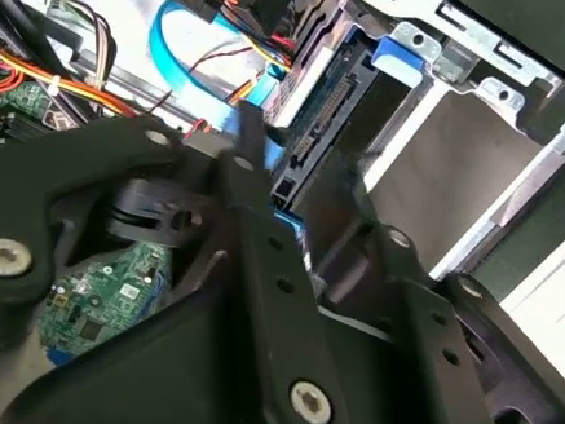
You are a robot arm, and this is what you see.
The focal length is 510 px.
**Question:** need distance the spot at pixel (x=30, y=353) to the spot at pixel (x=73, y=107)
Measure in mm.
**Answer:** 210

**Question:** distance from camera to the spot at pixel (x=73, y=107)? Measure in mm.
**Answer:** 250

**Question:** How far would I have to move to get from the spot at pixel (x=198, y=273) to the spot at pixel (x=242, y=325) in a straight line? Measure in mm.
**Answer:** 27

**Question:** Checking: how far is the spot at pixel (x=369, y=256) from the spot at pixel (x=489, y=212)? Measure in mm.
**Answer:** 89

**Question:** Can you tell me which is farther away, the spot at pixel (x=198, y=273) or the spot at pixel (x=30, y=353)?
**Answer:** spot at pixel (x=198, y=273)

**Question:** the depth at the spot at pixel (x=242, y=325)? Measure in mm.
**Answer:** 76

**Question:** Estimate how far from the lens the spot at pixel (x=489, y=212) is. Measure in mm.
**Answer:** 188

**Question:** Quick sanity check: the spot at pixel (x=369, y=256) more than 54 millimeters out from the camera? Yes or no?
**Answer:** Yes

